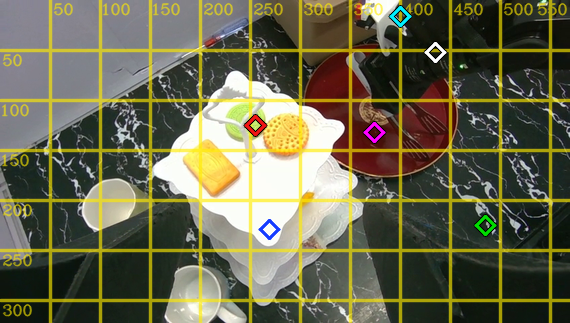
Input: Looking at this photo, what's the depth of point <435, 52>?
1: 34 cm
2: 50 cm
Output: 1
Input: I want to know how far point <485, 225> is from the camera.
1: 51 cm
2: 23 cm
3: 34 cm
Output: 1
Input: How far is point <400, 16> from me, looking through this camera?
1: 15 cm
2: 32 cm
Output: 2
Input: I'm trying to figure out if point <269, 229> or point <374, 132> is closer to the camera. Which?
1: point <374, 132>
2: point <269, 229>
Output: 2
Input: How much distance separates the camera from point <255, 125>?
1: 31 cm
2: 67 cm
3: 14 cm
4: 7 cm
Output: 1
